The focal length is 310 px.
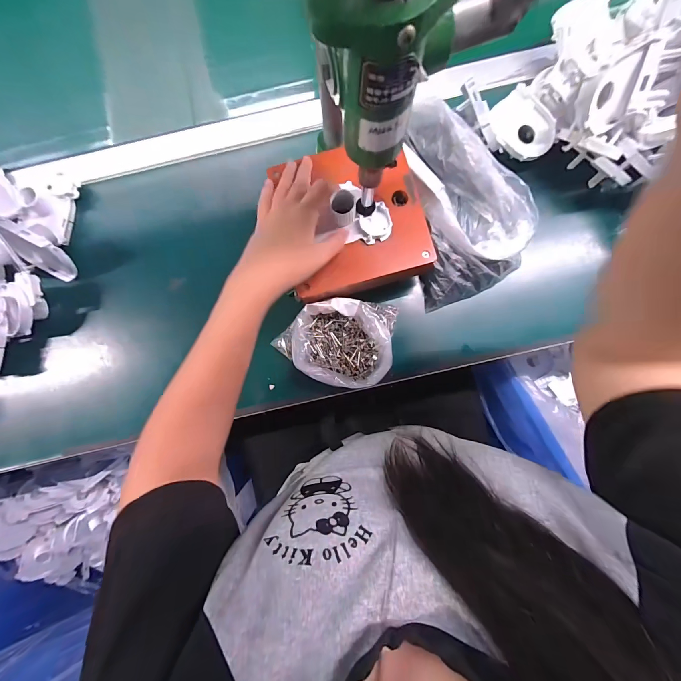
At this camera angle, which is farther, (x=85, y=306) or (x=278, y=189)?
(x=85, y=306)

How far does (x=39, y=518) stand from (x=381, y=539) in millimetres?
750

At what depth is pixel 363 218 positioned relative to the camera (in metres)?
0.325

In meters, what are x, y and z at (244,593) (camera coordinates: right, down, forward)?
(-0.065, 0.171, 0.210)

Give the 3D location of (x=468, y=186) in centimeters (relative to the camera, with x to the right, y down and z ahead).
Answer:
(15.9, -19.1, 38.4)

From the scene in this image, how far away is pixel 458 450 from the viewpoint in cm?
28.2

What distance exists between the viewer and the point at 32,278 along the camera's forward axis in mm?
358

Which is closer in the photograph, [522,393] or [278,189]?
[278,189]

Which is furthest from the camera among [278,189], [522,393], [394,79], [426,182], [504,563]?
[522,393]

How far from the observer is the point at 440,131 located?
37.6cm

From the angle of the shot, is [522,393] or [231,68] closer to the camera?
[231,68]

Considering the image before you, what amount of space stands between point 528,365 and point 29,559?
103.8 cm

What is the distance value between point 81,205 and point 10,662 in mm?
794

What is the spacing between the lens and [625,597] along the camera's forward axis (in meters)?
0.165

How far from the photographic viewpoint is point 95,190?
413mm

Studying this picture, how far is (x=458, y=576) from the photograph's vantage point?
0.665 ft

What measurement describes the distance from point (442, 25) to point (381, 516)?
343mm

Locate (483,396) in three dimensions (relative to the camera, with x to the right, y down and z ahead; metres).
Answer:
(0.287, 0.112, 0.620)

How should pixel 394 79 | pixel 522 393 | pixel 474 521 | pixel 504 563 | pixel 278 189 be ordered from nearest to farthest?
pixel 394 79, pixel 504 563, pixel 474 521, pixel 278 189, pixel 522 393

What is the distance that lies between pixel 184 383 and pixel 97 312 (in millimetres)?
239

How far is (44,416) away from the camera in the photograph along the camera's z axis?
1.300ft

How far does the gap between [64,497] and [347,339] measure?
623 millimetres

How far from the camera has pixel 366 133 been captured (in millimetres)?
199
